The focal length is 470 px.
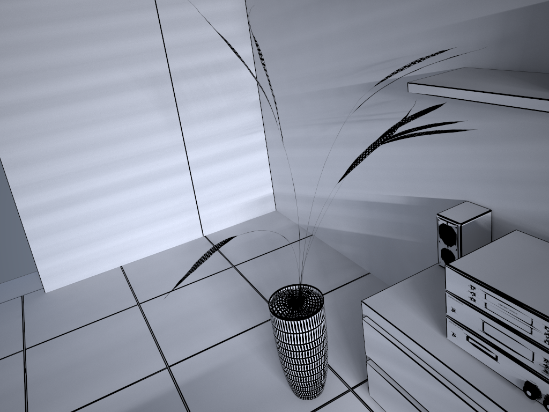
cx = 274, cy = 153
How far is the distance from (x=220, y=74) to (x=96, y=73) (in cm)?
79

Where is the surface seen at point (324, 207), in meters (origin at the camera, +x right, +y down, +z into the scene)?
(0.32, 0.34, 2.97)

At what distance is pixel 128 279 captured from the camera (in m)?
3.00

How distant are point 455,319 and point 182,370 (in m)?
1.31

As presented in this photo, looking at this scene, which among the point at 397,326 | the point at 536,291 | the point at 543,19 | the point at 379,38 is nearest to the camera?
the point at 536,291

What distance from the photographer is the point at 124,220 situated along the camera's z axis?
311 centimetres

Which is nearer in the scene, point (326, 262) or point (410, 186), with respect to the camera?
point (410, 186)

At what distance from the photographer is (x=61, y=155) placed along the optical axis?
9.33 ft

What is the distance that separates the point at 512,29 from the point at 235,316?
6.11 feet

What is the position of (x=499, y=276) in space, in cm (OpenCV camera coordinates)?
(64, 35, 134)

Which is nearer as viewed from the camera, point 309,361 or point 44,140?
point 309,361

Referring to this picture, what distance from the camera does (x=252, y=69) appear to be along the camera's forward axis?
10.9 feet

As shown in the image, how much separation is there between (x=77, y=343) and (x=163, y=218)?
0.99 m

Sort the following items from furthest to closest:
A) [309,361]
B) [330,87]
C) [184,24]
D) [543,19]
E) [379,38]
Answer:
1. [184,24]
2. [330,87]
3. [379,38]
4. [309,361]
5. [543,19]

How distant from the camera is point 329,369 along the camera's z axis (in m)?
2.06

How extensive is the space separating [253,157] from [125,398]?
182 centimetres

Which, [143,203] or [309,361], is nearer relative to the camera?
[309,361]

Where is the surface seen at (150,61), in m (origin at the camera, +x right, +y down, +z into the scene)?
(-0.78, -0.58, 2.97)

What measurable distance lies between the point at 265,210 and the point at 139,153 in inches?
42.3

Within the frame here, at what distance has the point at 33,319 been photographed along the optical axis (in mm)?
2714

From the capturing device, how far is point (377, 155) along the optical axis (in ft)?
7.71

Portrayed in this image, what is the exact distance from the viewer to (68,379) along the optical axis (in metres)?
2.22

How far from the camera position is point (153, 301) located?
8.95ft
